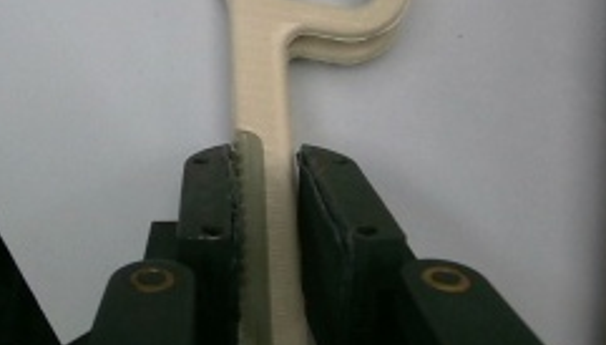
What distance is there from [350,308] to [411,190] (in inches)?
1.81

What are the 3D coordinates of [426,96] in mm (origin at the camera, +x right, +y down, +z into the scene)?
(25, -16, 119)

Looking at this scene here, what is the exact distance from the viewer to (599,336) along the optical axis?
0.367 feet

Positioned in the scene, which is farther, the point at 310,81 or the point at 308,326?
the point at 310,81

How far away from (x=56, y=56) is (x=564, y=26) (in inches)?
4.35

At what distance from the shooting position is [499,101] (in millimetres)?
120

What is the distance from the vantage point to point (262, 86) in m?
0.093

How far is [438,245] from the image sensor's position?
11.3 centimetres

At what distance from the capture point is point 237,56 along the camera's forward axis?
104mm

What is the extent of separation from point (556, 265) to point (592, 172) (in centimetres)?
2.1

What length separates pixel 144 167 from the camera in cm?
11.0

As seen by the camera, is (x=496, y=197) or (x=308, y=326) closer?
(x=308, y=326)

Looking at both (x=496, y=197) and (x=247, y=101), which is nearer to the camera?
(x=247, y=101)

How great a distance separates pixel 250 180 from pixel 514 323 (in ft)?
0.141

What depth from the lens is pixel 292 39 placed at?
4.45 inches

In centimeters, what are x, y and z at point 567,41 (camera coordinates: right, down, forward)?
(5.5, -2.8, 12.5)

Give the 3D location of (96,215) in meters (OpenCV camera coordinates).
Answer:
(-0.042, 0.009, 0.107)

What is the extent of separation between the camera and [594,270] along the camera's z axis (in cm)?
11.4

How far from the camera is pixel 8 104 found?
0.110 metres

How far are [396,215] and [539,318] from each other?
32 millimetres

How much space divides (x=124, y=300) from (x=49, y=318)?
0.052m
